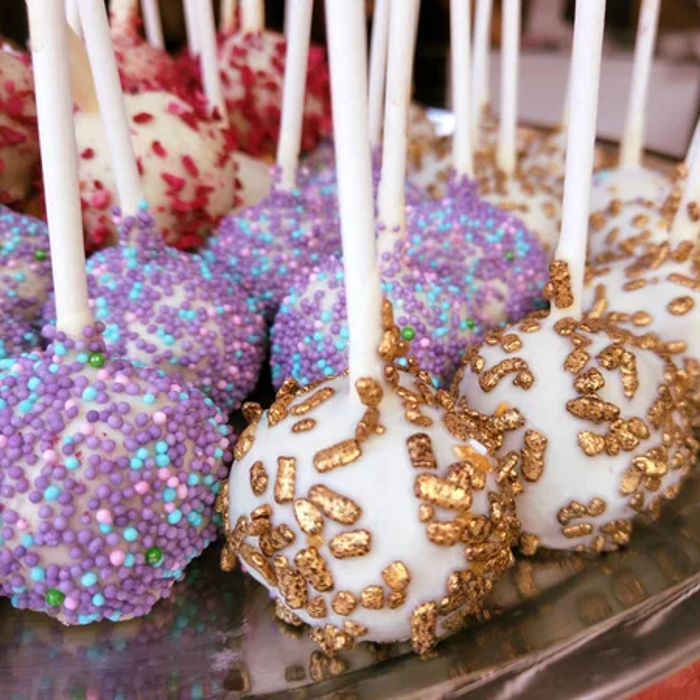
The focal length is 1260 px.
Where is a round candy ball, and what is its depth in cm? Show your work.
Position in the image: (367, 512)
Endpoints: (240, 437), (489, 587)
Size in pixels = √((489 − 240)² + (587 − 437)²) = 291 px
Physical size ≈ 4.0 cm
Depth = focal length × physical size ÷ size in pixels = 1260 × 4.0 ÷ 291 = 17.3 cm
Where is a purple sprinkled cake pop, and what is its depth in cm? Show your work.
Position in the image: (176, 315)
Endpoints: (100, 251), (257, 380)
Size in pixels = √((257 − 100)² + (380 − 251)²) = 203 px
Physical size ≈ 3.5 cm
Depth = focal length × physical size ÷ size in pixels = 1260 × 3.5 ÷ 203 = 21.7 cm
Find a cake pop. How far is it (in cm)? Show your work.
Position in the image: (162, 165)
Endpoints: (77, 136), (234, 196)
Size in pixels = √((234 − 77)² + (196 − 136)²) = 168 px
Physical size ≈ 3.2 cm
Depth = focal length × physical size ÷ size in pixels = 1260 × 3.2 ÷ 168 = 24.0 cm
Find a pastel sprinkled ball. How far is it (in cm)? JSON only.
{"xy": [75, 481], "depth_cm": 17.9}
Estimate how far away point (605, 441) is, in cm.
19.2
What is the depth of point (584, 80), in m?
0.187
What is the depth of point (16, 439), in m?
0.180
